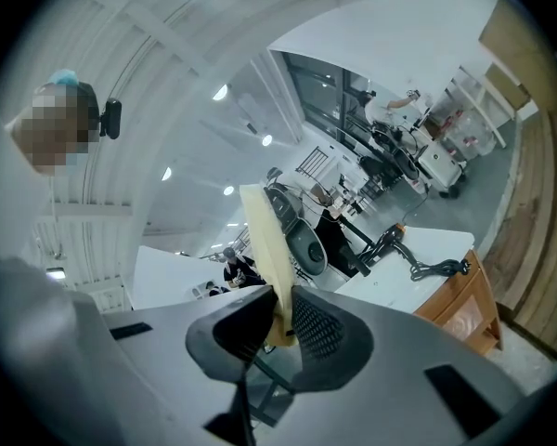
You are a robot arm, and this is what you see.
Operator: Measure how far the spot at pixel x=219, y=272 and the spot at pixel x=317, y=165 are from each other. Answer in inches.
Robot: 249.5 in.
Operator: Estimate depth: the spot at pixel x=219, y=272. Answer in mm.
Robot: 5021 mm.
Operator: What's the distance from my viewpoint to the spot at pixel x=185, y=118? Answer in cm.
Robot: 318.8 cm.
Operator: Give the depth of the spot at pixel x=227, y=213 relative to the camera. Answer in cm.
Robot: 811.3 cm.
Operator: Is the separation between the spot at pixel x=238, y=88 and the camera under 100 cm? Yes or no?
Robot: No.
